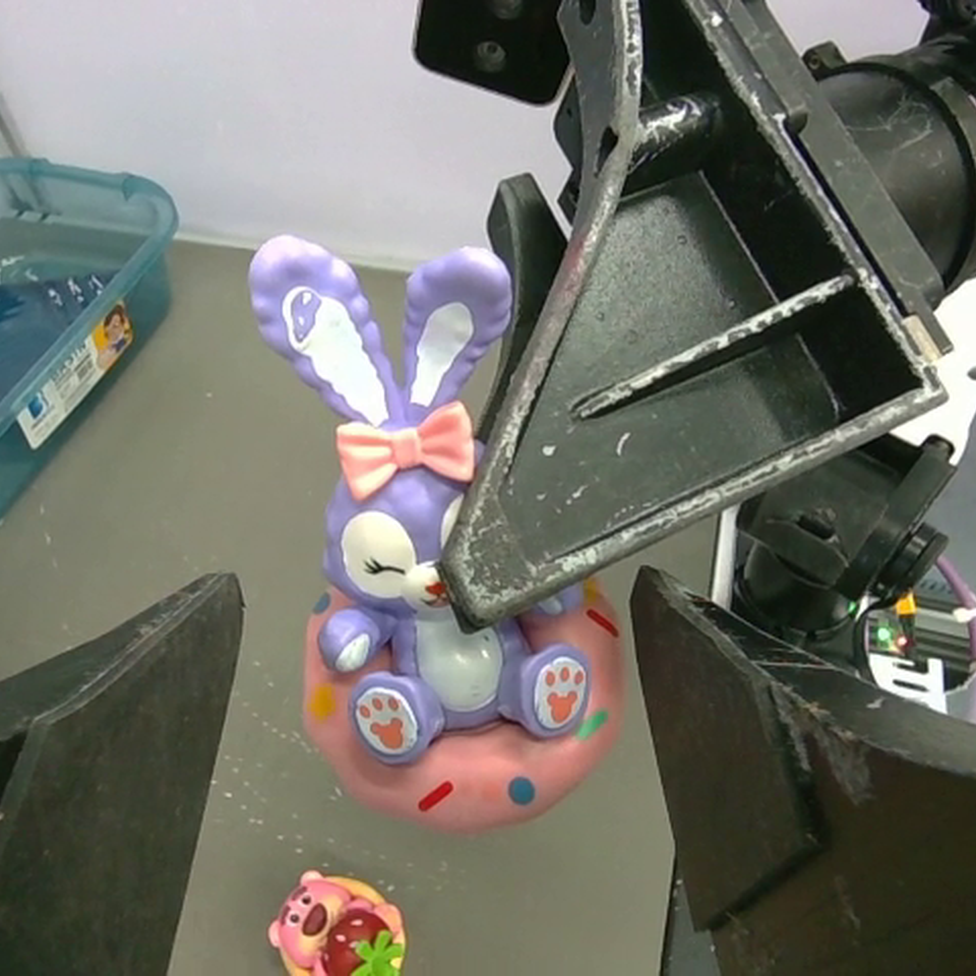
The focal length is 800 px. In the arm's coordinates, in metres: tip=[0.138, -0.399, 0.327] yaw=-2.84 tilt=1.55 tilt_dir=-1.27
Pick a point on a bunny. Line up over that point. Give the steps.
Bunny: pixel (405, 438)
Spot straight below the gripper: (432, 591)
Gap right in the picture ≈ -0.001 m
Gap up in the picture ≈ 0.007 m
Picture right, in the arm's axes = (cos(yaw), sin(yaw)) = (cos(-2.84), sin(-2.84)) = (-0.955, -0.297)
Picture up, in the arm's axes = (-sin(yaw), cos(yaw)) = (0.297, -0.955)
Move = gap right × picture right + gap up × picture up = -0.001 × (-0.955, -0.297) + 0.007 × (0.297, -0.955) = (0.003, -0.006) m
Target = tip + move = (0.138, -0.399) + (0.003, -0.006) = (0.141, -0.405) m
Length of the move = √(0.003² + (-0.006)²) = 0.007 m
Lined up before moving (within 0.02 m)? 0.007 < 0.02, so yes
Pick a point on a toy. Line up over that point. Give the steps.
Toy: pixel (332, 930)
Spot straight below the gripper: (432, 591)
Gap right in the picture ≈ -0.067 m
Gap up in the picture ≈ -0.012 m
Picture right, in the arm's axes = (cos(yaw), sin(yaw)) = (cos(-2.84), sin(-2.84)) = (-0.955, -0.297)
Picture up, in the arm's axes = (-sin(yaw), cos(yaw)) = (0.297, -0.955)
Move = gap right × picture right + gap up × picture up = -0.067 × (-0.955, -0.297) + (-0.012) × (0.297, -0.955) = (0.060, 0.031) m
Target = tip + move = (0.138, -0.399) + (0.060, 0.031) = (0.198, -0.368) m
Length of the move = √(0.060² + 0.031²) = 0.068 m
Lined up before moving (within 0.02 m)? 0.068 ≥ 0.02, so no
